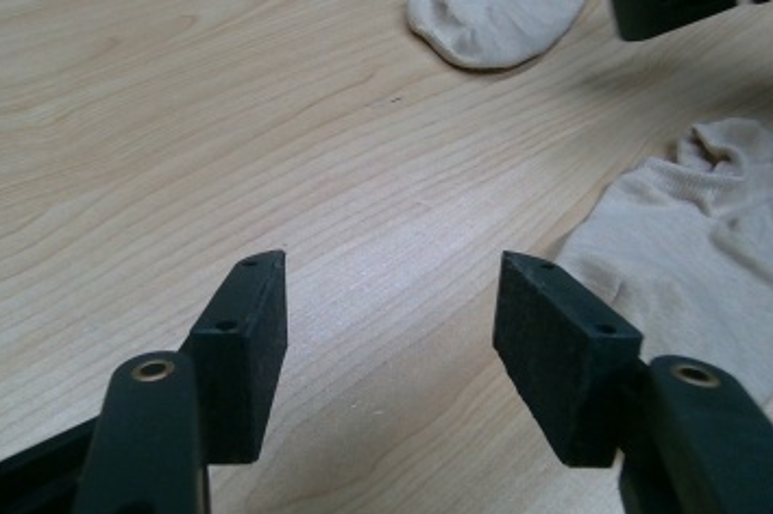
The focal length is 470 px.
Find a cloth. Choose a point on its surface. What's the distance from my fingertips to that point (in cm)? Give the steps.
Where the fingertips would meet: at (386, 293), depth ≈ 11.4 cm
Cloth: at (486, 33), depth ≈ 24.3 cm
Forward = object depth - fingertip depth = 24.3 - 11.4 = 12.9 cm
Right of the fingertips ≈ 6.3 cm
Down from the fingertips ≈ -12.5 cm
Straight-line distance = √(forward² + right² + down²) = √(12.9² + 6.3² + (-12.5)²) = 19.0 cm
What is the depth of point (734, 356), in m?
0.150
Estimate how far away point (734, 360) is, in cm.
14.9
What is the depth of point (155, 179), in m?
0.187
